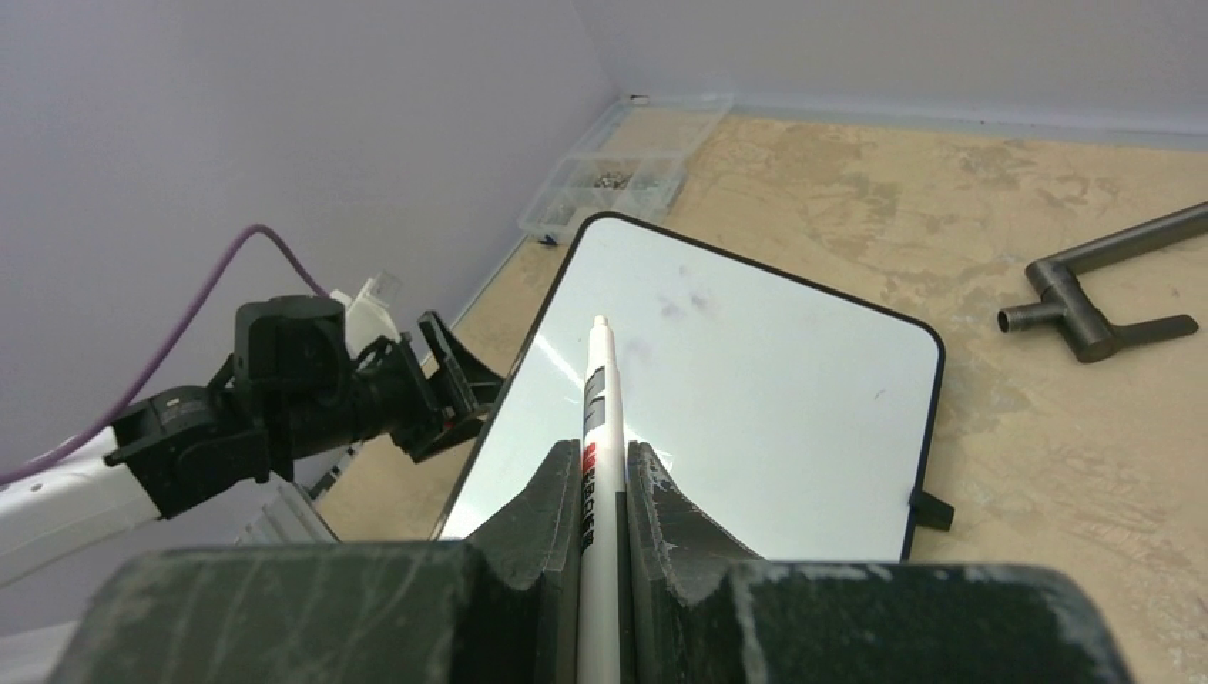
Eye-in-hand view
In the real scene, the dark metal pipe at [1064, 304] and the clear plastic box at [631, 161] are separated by 511 millimeters, point to point.
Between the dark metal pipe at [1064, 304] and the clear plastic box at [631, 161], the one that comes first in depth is the dark metal pipe.
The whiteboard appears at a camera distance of 443 millimeters.
